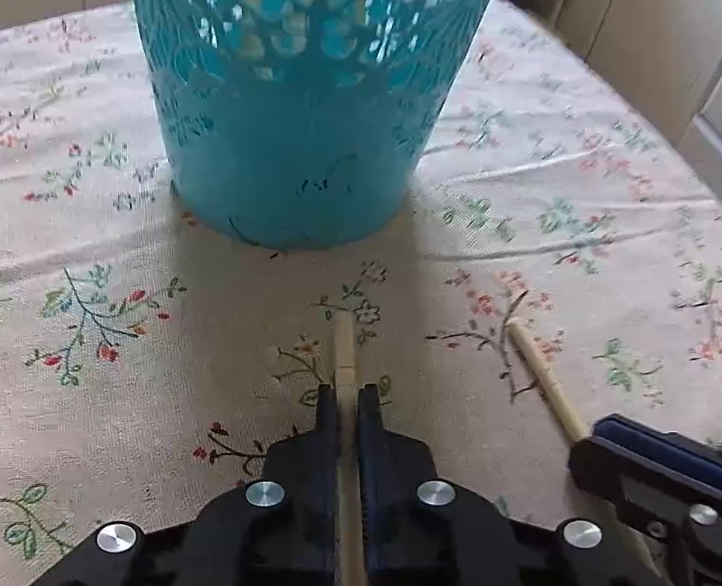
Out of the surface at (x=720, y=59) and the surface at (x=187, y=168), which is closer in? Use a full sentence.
In the depth comparison of the surface at (x=720, y=59) and the surface at (x=187, y=168), the closer one is the surface at (x=187, y=168).

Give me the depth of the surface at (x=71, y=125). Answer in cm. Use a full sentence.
The surface at (x=71, y=125) is at a depth of 18.9 cm.

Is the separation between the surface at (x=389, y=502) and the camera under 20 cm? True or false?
True.

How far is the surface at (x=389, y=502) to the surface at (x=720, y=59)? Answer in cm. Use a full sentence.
The 3D distance between the surface at (x=389, y=502) and the surface at (x=720, y=59) comes to 93.3 cm.

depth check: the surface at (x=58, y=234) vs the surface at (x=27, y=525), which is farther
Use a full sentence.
Measured from the camera, the farther of the surface at (x=58, y=234) and the surface at (x=27, y=525) is the surface at (x=58, y=234).

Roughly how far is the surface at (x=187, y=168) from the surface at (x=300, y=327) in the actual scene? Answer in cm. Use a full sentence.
Taking depth into account, the surface at (x=187, y=168) and the surface at (x=300, y=327) are 6.7 cm apart.

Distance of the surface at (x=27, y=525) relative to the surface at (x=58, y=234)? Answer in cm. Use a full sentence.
The distance of the surface at (x=58, y=234) from the surface at (x=27, y=525) is about 10.7 cm.

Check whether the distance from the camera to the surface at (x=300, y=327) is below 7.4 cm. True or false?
False.

